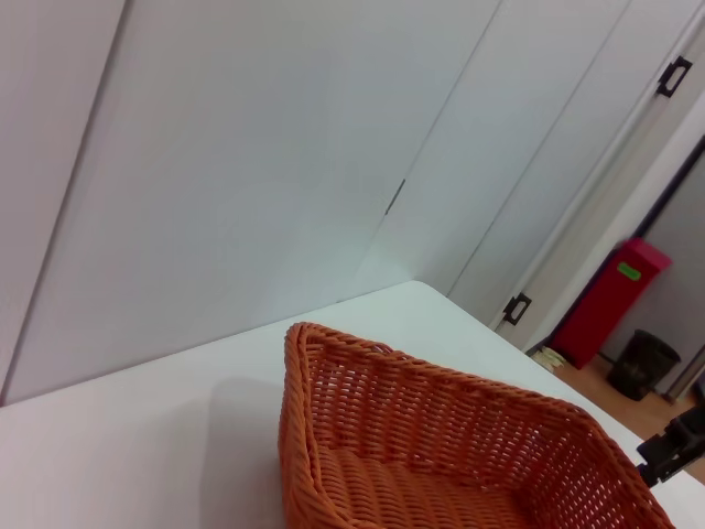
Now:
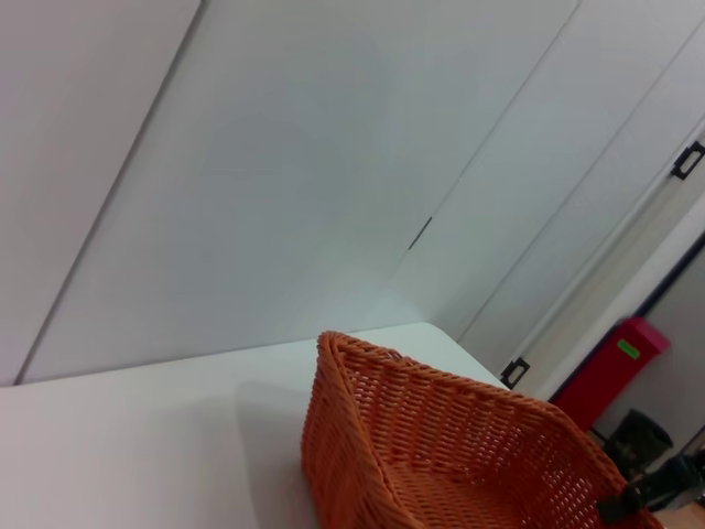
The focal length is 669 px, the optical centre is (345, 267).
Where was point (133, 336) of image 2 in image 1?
[111, 342]
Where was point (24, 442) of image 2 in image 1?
[11, 464]
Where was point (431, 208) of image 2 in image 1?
[403, 172]
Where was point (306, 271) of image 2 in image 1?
[282, 253]
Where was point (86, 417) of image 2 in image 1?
[72, 429]
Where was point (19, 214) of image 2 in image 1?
out of view
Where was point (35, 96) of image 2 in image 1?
out of view
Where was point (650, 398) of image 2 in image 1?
[654, 317]
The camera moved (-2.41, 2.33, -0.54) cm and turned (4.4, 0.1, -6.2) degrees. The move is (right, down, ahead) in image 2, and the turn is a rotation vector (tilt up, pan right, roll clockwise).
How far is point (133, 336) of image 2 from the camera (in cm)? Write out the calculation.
Match in image 1: (111, 342)
Lens distortion: small
Without the rotation = (111, 342) rotated by (-4.4, -0.1, 6.2) degrees = (98, 368)
Disparity in x = 98 - 133 = -35 px
Pixels from centre = 98 - 345 = -247 px
Depth = (focal length * move right - pixels from centre * move ahead) / disparity = (669 * (-2.41) - (-247) * (-0.54)) / (-35) = (-1612.29 - 133.38) / (-35) = -1745.67 / (-35) = 49.9 cm
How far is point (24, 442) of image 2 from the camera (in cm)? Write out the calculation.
Match in image 1: (11, 464)
Lens distortion: small
Without the rotation = (11, 464) rotated by (-4.4, -0.1, 6.2) degrees = (-21, 483)
Disparity in x = -21 - 24 = -45 px
Pixels from centre = -21 - 345 = -366 px
Depth = (focal length * move right - pixels from centre * move ahead) / disparity = (669 * (-2.41) - (-366) * (-0.54)) / (-45) = (-1612.29 - 197.64) / (-45) = -1809.93 / (-45) = 40.2 cm
